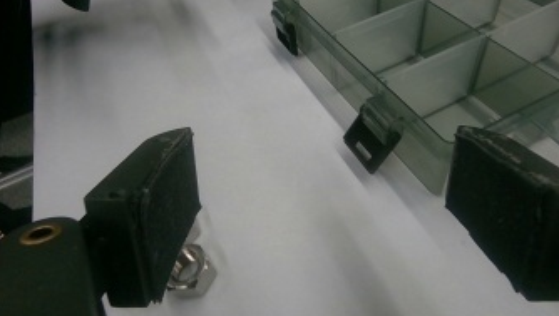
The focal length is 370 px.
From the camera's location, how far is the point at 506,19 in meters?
0.25

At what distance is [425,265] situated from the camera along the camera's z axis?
6.03 inches

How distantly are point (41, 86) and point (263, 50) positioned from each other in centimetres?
18.1

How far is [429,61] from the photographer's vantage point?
174mm

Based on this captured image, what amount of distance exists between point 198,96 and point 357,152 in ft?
0.41

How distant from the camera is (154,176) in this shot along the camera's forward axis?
0.248 ft

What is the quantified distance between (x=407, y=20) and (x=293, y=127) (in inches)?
3.69

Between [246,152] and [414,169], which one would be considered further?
[246,152]

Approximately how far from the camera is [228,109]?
0.787 feet

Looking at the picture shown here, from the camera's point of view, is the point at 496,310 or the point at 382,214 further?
the point at 382,214

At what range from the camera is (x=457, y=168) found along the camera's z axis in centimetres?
9.3

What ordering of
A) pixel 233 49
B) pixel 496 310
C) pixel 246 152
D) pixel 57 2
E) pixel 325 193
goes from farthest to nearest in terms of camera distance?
1. pixel 57 2
2. pixel 233 49
3. pixel 246 152
4. pixel 325 193
5. pixel 496 310

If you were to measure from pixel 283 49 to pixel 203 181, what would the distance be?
0.408 feet

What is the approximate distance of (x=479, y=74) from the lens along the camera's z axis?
196mm

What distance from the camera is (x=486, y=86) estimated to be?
19.7cm

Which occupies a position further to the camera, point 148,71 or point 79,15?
point 79,15

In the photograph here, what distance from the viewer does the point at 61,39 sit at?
34.3cm

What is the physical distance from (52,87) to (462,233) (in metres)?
0.31

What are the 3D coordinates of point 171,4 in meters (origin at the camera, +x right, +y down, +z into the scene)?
(-0.102, -0.146, 0.350)

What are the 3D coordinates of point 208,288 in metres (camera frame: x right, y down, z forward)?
(-0.032, 0.059, 0.165)

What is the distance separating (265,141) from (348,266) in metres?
0.09

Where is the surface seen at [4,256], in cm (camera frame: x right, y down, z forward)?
(-4.7, 1.7, 6.4)

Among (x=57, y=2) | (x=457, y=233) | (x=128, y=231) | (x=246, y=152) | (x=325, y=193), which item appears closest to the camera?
(x=128, y=231)
